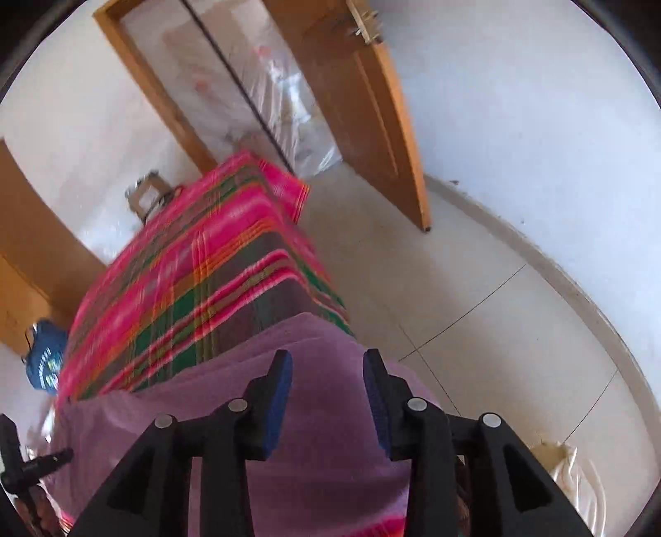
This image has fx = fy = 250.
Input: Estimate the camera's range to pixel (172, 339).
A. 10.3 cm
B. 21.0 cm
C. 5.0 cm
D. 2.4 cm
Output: B
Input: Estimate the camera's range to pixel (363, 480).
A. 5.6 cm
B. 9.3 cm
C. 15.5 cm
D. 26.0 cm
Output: B
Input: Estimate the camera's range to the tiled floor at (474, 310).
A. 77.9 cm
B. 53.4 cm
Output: A
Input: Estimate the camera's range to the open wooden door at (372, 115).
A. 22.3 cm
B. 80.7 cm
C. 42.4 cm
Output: B
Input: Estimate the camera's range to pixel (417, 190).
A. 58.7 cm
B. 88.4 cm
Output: B
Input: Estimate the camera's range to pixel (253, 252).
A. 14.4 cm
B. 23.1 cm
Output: B
